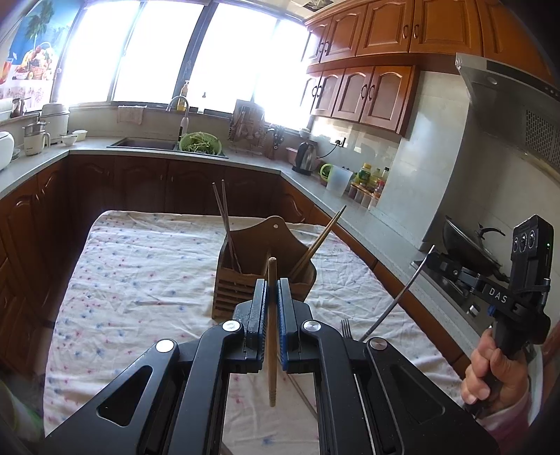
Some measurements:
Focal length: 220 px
Comparing the spot at pixel (127, 177) with the spot at pixel (375, 256), the object at greater depth is the spot at pixel (127, 177).
Of the spot at pixel (428, 152) and the spot at pixel (202, 255), the lower depth value goes to the spot at pixel (202, 255).
The camera is separated from the spot at pixel (93, 280) by 309 mm.
